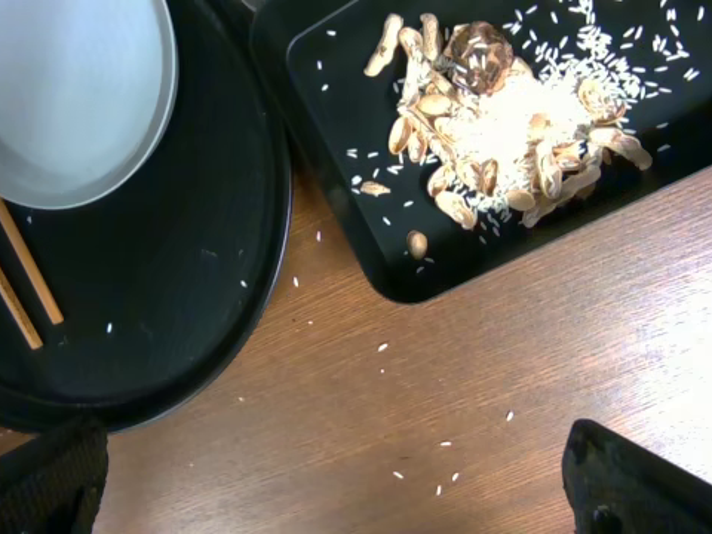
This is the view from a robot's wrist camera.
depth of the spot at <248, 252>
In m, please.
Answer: ~0.316 m
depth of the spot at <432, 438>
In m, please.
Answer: ~0.322 m
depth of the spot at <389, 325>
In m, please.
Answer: ~0.316 m
